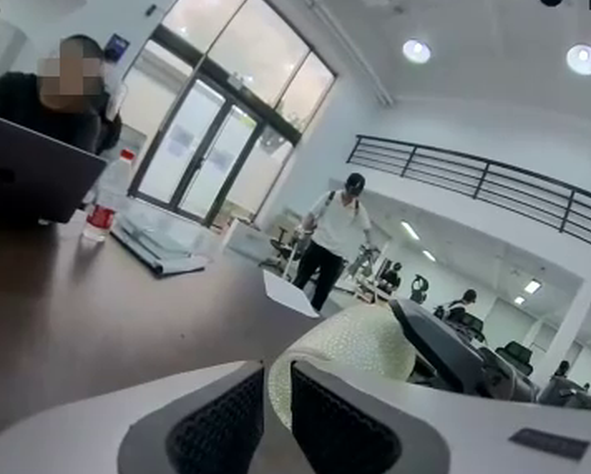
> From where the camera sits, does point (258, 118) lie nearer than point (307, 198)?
yes
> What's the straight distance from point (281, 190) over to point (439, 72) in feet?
approx. 13.2 feet
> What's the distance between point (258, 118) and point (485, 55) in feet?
approx. 14.0 feet
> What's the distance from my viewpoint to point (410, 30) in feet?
approx. 12.3 feet
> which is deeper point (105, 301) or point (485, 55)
point (485, 55)
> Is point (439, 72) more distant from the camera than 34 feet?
no
